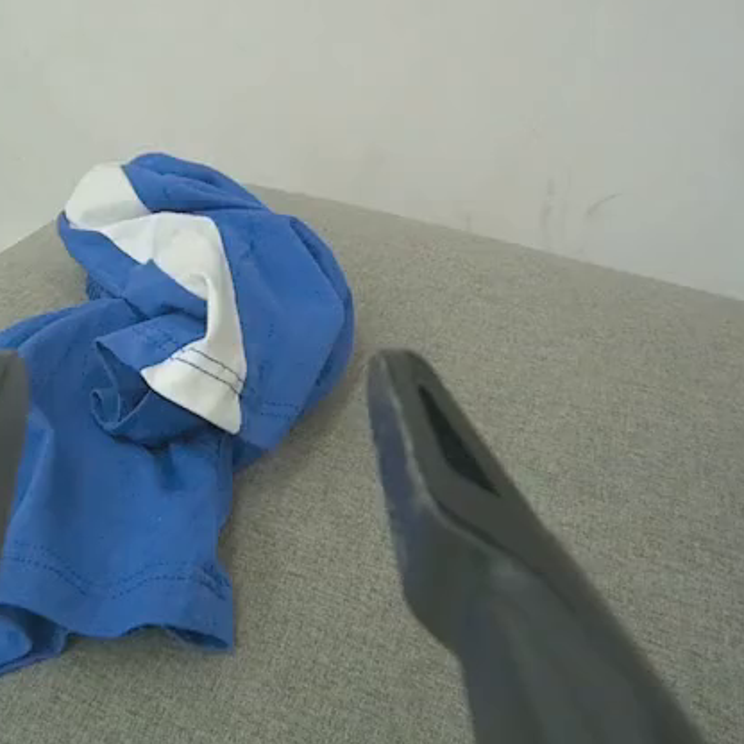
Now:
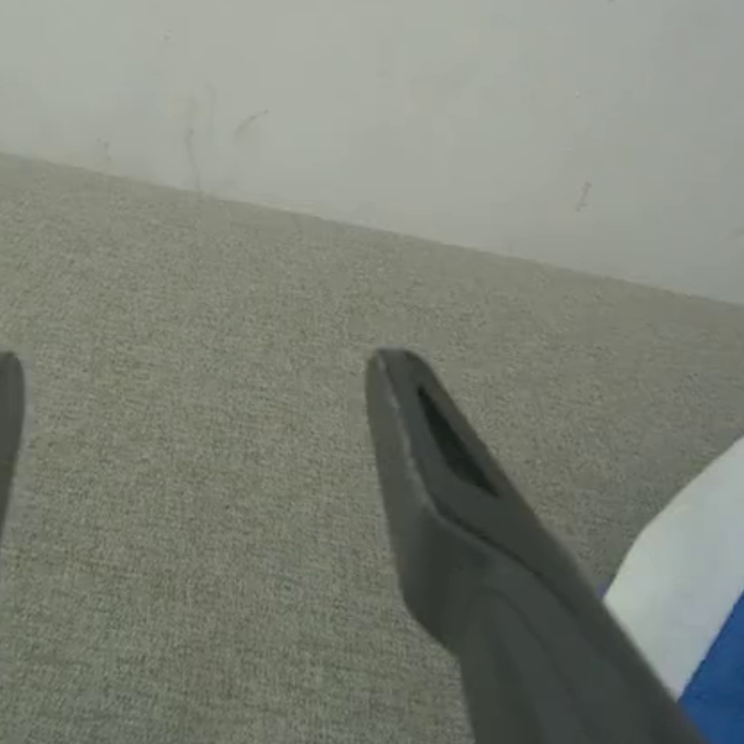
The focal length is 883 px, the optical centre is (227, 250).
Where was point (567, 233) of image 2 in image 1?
out of view
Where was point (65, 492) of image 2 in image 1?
[510, 429]
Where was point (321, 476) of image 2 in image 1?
[701, 449]
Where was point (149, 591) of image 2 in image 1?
[579, 494]
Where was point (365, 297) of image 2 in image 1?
[726, 340]
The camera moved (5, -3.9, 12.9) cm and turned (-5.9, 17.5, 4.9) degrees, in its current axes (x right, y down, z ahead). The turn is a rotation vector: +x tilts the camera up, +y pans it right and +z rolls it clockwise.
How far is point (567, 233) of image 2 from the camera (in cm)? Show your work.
Same point in image 1: out of view, so can't triangulate
Depth ≈ 59.4 cm
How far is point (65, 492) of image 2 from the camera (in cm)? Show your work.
Same point in image 1: (510, 429)
Lens distortion: small
With the camera's turn undone = (510, 429) rotated by (5.9, -17.5, -4.9) degrees = (239, 317)
Parallax in y = 317 − 492 = -175 px
Pixels from centre = 317 − 250 = 67 px
Depth = (focal length × move down − pixels from centre × move ahead) ÷ parallax = (883 × (-3.9) − 67 × 12.9) ÷ (-175) = (-3443.7 − 864.3) ÷ (-175) = -4308 ÷ (-175) = 24.6 cm
